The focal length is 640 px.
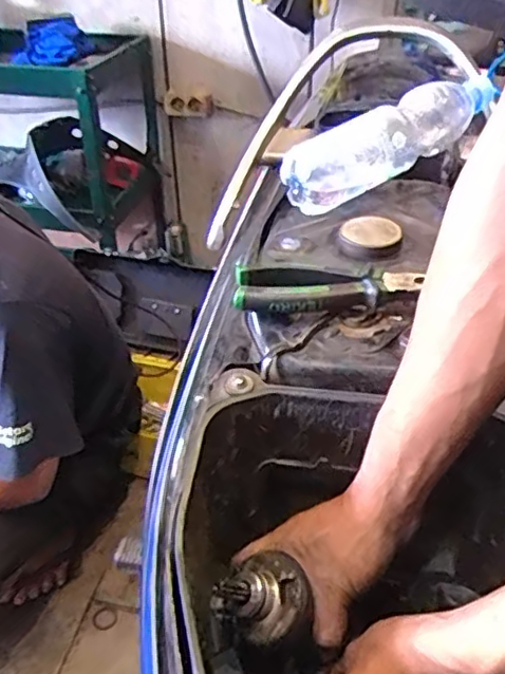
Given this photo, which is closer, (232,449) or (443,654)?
(443,654)

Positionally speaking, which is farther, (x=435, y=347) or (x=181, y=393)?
(x=181, y=393)

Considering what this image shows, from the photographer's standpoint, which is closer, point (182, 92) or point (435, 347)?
point (435, 347)

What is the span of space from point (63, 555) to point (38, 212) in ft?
2.88

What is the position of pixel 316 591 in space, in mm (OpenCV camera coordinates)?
(44, 174, 434)

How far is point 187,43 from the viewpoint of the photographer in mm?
1676

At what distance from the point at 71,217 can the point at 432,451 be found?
4.578 feet

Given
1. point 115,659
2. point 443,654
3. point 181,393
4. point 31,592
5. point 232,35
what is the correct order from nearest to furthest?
point 443,654
point 181,393
point 115,659
point 31,592
point 232,35

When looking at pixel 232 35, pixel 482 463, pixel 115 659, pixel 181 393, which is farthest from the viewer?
pixel 232 35

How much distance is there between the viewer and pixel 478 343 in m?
0.35

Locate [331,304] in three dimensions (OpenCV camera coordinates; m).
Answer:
(0.060, -0.024, 0.485)

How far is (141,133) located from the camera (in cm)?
176.1

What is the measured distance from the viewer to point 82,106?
140.3 cm

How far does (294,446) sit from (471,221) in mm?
217

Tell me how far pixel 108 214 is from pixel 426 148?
3.592ft

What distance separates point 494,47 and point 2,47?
131.6cm

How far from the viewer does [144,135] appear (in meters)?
1.78

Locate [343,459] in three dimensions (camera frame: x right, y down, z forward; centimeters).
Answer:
(6.8, 9.1, 47.3)

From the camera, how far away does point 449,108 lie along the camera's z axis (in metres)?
0.66

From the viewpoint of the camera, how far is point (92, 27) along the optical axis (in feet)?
5.37

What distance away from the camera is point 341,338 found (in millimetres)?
481

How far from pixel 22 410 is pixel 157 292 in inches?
29.90

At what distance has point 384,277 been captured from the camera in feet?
1.65
